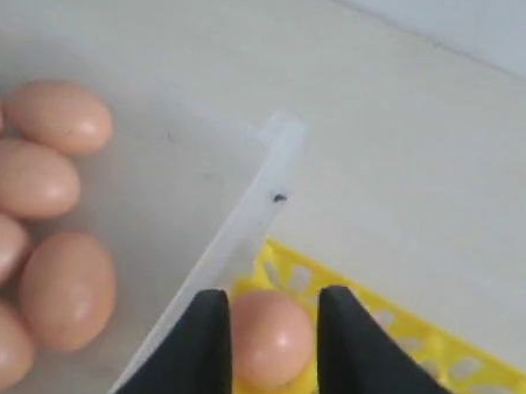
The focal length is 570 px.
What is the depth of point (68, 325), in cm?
25.3
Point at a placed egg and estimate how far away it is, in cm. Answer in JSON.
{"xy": [269, 336], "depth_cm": 23.7}
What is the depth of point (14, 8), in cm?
39.9
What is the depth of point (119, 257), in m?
0.315
